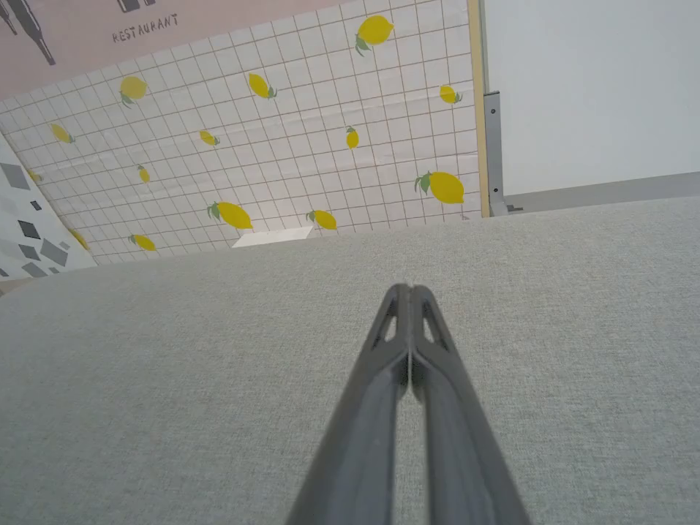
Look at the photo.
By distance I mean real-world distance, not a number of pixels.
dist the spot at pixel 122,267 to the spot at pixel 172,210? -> 24.1 inches
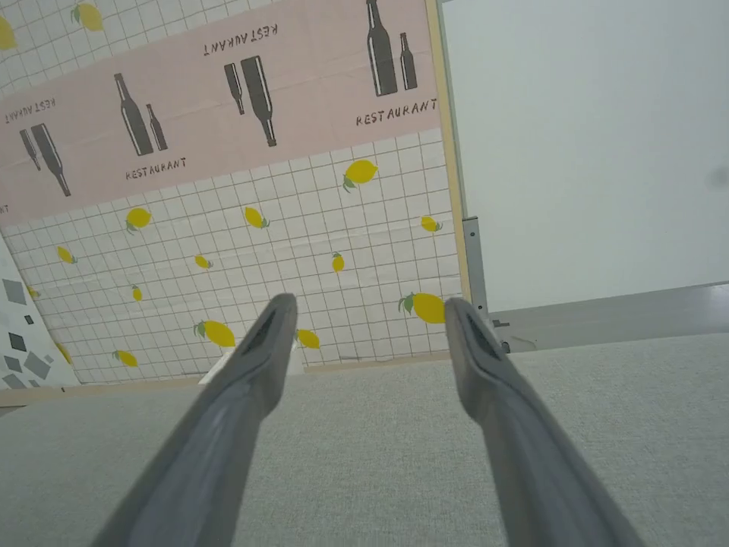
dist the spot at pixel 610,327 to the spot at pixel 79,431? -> 46.0 inches
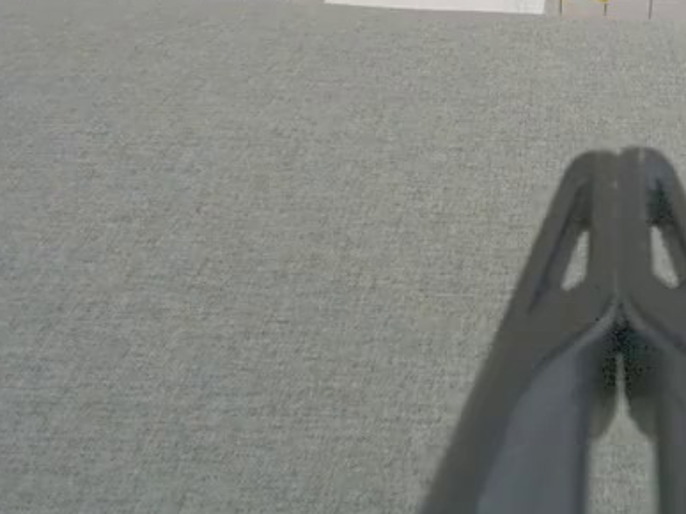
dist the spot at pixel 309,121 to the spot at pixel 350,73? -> 1.5 inches
